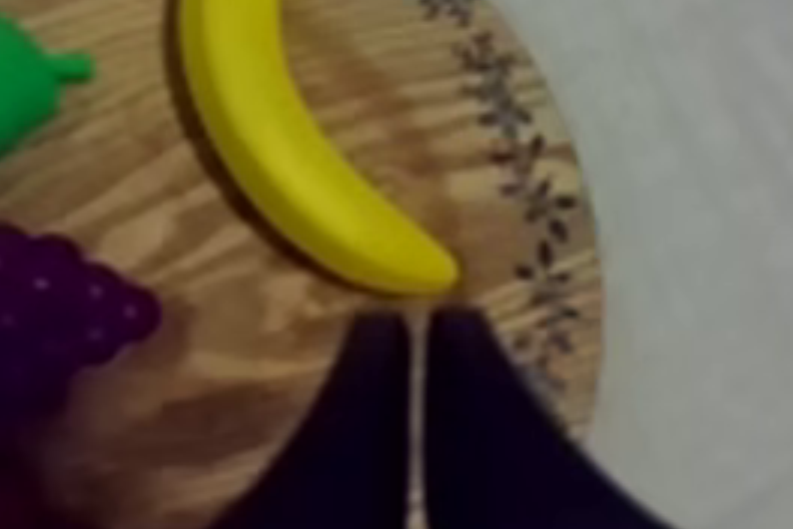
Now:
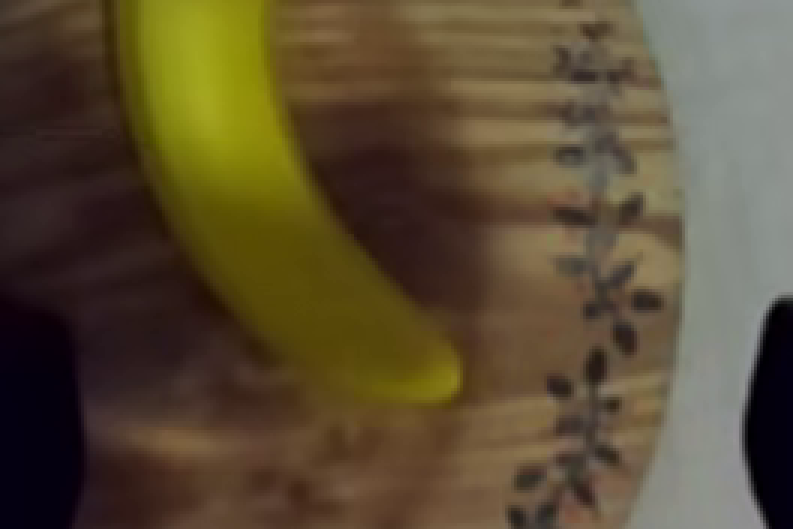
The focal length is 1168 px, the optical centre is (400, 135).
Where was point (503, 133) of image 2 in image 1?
[441, 113]
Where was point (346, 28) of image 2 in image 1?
[326, 69]
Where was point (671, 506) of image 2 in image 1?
[630, 353]
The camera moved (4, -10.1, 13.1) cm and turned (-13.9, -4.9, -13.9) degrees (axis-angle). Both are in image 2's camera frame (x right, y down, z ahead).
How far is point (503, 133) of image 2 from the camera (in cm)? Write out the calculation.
In image 1: (441, 113)
Lens distortion: small
Without the rotation = (441, 113) rotated by (13.9, 4.9, 13.9) degrees = (584, -152)
Parallax in y = -152 − 133 = -285 px
Pixels from centre = -152 − 135 = -287 px
Depth = (focal length × move down − pixels from centre × move ahead) ÷ parallax = (1168 × (-10.1) − (-287) × 13.1) ÷ (-285) = (-11796.8 − (-3759.7)) ÷ (-285) = -8037.1 ÷ (-285) = 28.2 cm
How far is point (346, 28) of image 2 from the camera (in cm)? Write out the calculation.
In image 1: (326, 69)
Lens distortion: small
Without the rotation = (326, 69) rotated by (13.9, 4.9, 13.9) degrees = (479, -227)
Parallax in y = -227 − 28 = -255 px
Pixels from centre = -227 − 135 = -362 px
Depth = (focal length × move down − pixels from centre × move ahead) ÷ parallax = (1168 × (-10.1) − (-362) × 13.1) ÷ (-255) = (-11796.8 − (-4742.2)) ÷ (-255) = -7054.6 ÷ (-255) = 27.7 cm
